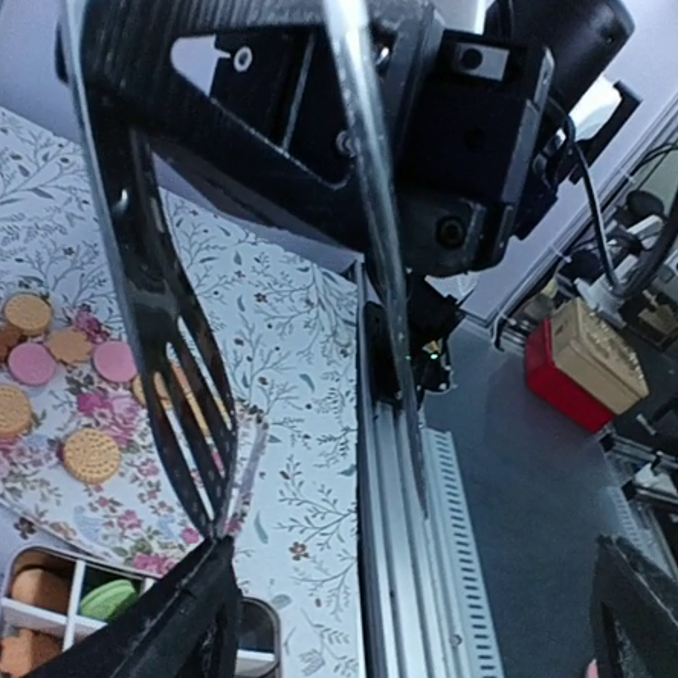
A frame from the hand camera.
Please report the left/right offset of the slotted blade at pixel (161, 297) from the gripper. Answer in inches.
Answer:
1.7in left
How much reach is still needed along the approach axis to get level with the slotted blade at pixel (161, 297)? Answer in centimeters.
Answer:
1.2cm
